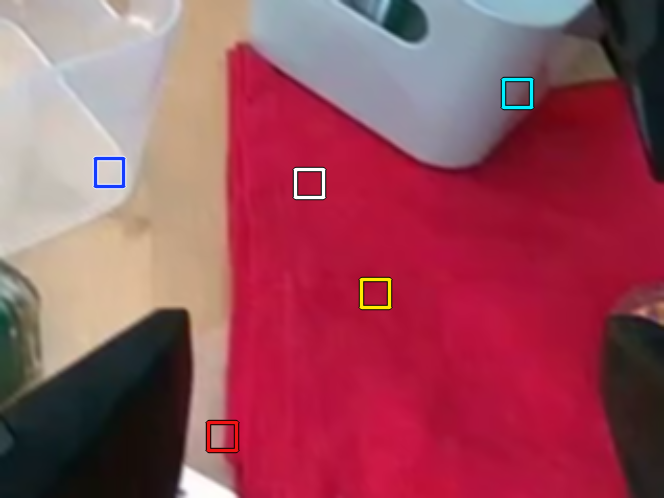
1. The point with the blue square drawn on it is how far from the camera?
0.285 metres.
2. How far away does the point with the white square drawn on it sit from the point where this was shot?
0.325 metres.
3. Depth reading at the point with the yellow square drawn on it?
0.298 metres.
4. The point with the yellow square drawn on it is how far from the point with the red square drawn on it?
0.075 metres.
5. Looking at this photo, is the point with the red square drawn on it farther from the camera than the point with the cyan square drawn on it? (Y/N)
N.
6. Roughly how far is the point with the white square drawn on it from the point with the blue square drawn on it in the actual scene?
0.078 metres.
